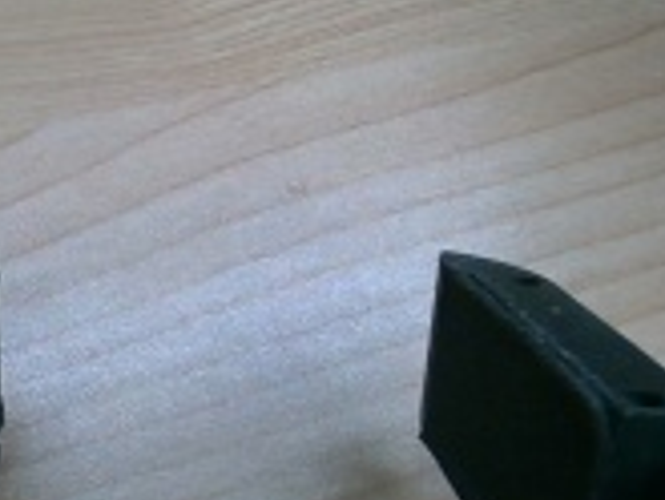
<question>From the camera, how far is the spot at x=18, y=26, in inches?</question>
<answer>About 5.5 in from the camera.</answer>
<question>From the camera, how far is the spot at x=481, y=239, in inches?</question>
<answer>About 5.5 in from the camera.</answer>
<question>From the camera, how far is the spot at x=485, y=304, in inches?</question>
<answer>About 3.5 in from the camera.</answer>
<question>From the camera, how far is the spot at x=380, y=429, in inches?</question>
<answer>About 4.7 in from the camera.</answer>
